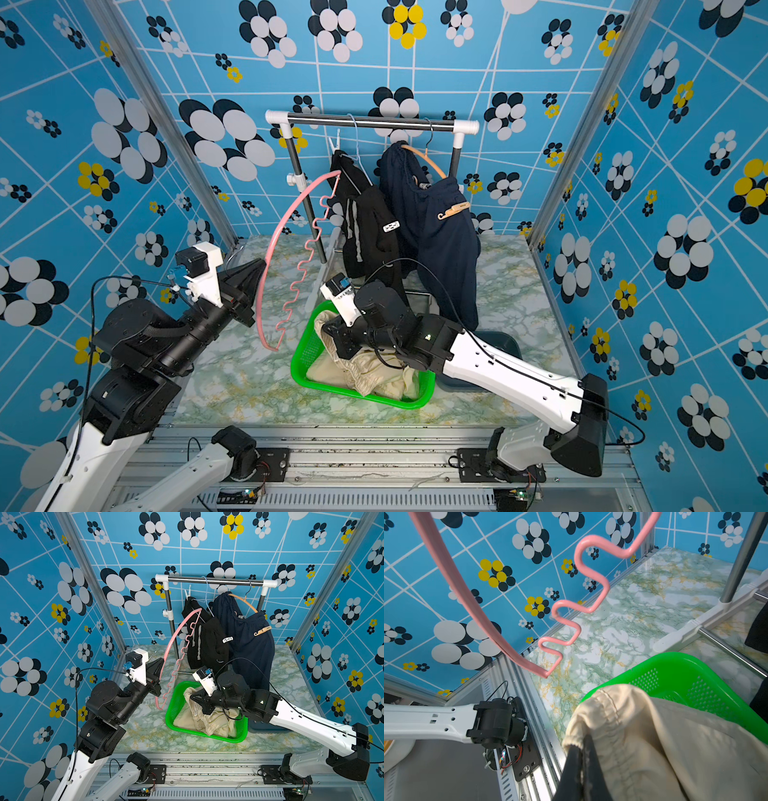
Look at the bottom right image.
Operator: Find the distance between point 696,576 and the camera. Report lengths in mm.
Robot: I'd say 520 mm.
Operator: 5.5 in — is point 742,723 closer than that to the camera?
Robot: Nope.
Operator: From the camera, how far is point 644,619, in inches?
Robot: Maybe 19.9 in.
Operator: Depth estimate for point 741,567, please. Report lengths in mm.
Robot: 309 mm, roughly.
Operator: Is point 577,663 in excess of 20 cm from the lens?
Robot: Yep.
